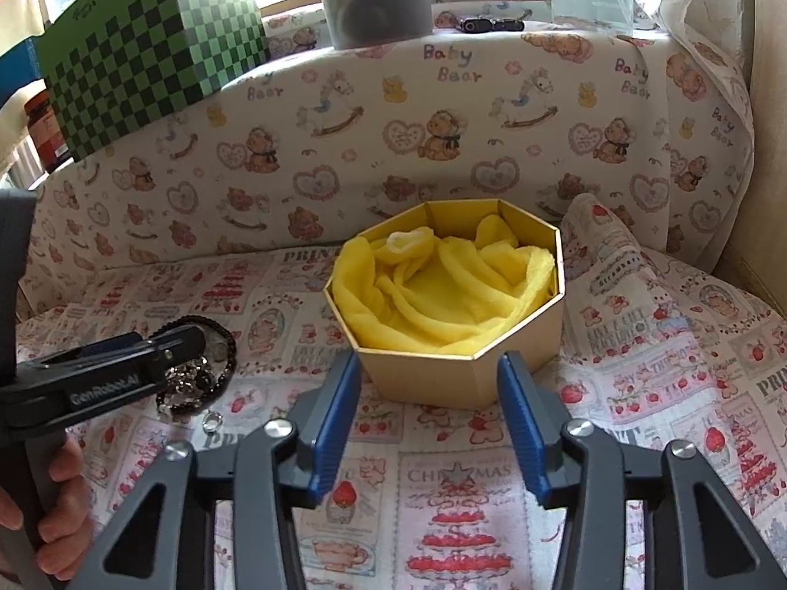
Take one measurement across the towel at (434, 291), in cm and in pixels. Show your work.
Actual span ≈ 10.4 cm
Endpoints: (338, 307), (552, 273)
Span in the image = √((552 - 338)² + (307 - 273)²) = 217 px
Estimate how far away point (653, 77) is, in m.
0.189
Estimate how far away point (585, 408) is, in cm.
14.3
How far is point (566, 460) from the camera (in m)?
0.071
